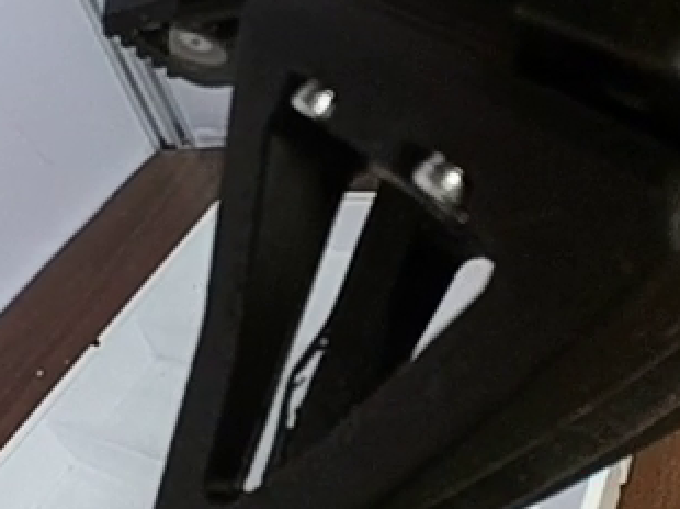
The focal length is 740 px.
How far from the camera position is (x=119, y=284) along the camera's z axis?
50.2 cm

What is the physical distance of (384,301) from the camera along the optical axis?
110mm

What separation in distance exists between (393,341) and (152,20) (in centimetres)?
8.3

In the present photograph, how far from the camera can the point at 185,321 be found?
42.9 cm

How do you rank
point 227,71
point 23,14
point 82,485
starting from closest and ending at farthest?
point 227,71 < point 82,485 < point 23,14

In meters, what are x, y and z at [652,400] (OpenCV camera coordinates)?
(0.039, 0.018, 0.084)

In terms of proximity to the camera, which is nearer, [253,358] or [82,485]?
[253,358]

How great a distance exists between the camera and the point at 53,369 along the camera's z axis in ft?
1.45

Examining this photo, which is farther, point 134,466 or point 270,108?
point 134,466

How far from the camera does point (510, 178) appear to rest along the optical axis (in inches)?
2.45

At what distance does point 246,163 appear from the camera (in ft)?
0.29

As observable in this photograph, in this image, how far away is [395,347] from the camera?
11.1cm

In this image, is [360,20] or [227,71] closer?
[360,20]

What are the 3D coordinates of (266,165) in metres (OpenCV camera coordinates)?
(-0.009, -0.011, 0.088)

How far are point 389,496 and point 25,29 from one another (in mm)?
614

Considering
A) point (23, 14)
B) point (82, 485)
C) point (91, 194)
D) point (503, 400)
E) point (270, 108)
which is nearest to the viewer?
point (503, 400)

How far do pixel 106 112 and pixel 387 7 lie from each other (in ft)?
2.08

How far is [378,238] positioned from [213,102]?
0.61m

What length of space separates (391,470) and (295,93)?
0.145 feet

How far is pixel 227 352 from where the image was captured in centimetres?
9.0

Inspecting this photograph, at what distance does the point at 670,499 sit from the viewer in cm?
25.5

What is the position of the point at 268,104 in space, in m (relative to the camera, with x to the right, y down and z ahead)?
(-0.008, -0.018, 0.086)

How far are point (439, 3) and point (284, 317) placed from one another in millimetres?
43
